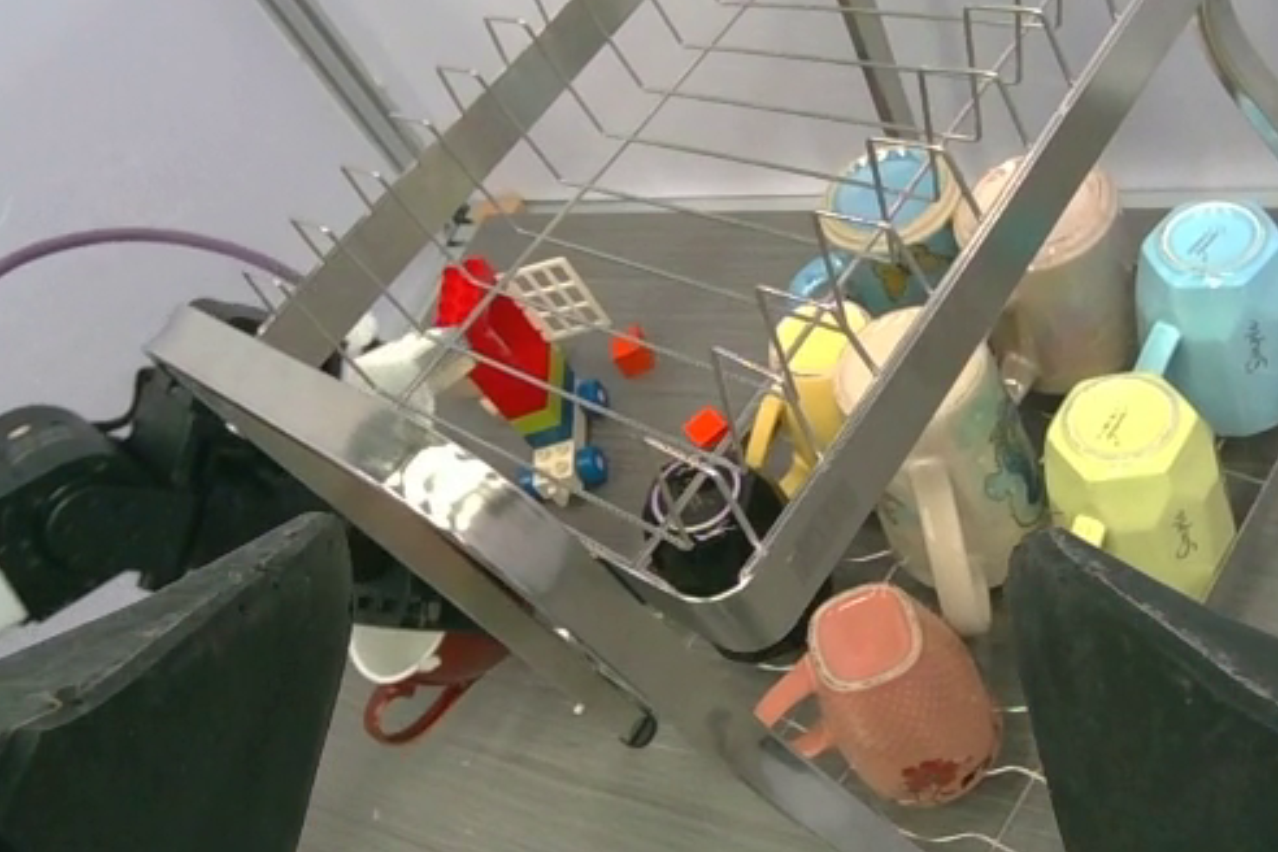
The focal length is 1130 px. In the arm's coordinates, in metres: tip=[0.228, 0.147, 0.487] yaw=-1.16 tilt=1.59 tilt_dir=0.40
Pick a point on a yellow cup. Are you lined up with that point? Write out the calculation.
Yellow cup: pixel (1139, 479)
Where the gripper would land if lowered vertically: below the image
Gap right in the image ≈ 0.080 m
Gap up in the image ≈ 0.212 m
Image right, in the arm's axes = (cos(yaw), sin(yaw)) = (cos(-1.16), sin(-1.16)) = (0.399, -0.917)
Image up, in the arm's axes = (-sin(yaw), cos(yaw)) = (0.917, 0.399)
Move = gap right × image right + gap up × image up = 0.080 × (0.399, -0.917) + 0.212 × (0.917, 0.399) = (0.226, 0.011) m
Target = tip + move = (0.228, 0.147) + (0.226, 0.011) = (0.454, 0.158) m
Distance to move = √(0.226² + 0.011²) = 0.226 m
Lined up (within 0.02 m)? 0.226 ≥ 0.02, so no
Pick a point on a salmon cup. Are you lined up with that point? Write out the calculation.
Salmon cup: pixel (902, 692)
Where the gripper would land if lowered vertically: below the image
Gap right in the image ≈ -0.039 m
Gap up in the image ≈ 0.144 m
Image right, in the arm's axes = (cos(yaw), sin(yaw)) = (cos(-1.16), sin(-1.16)) = (0.399, -0.917)
Image up, in the arm's axes = (-sin(yaw), cos(yaw)) = (0.917, 0.399)
Move = gap right × image right + gap up × image up = -0.039 × (0.399, -0.917) + 0.144 × (0.917, 0.399) = (0.116, 0.093) m
Target = tip + move = (0.228, 0.147) + (0.116, 0.093) = (0.344, 0.240) m
Distance to move = √(0.116² + 0.093²) = 0.149 m
Lined up (within 0.02 m)? 0.149 ≥ 0.02, so no
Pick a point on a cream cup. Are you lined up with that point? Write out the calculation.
Cream cup: pixel (949, 458)
Where the gripper would land if lowered vertically: below the image
Gap right in the image ≈ 0.003 m
Gap up in the image ≈ 0.243 m
Image right, in the arm's axes = (cos(yaw), sin(yaw)) = (cos(-1.16), sin(-1.16)) = (0.399, -0.917)
Image up, in the arm's axes = (-sin(yaw), cos(yaw)) = (0.917, 0.399)
Move = gap right × image right + gap up × image up = 0.003 × (0.399, -0.917) + 0.243 × (0.917, 0.399) = (0.224, 0.094) m
Target = tip + move = (0.228, 0.147) + (0.224, 0.094) = (0.452, 0.241) m
Distance to move = √(0.224² + 0.094²) = 0.243 m
Lined up (within 0.02 m)? 0.243 ≥ 0.02, so no
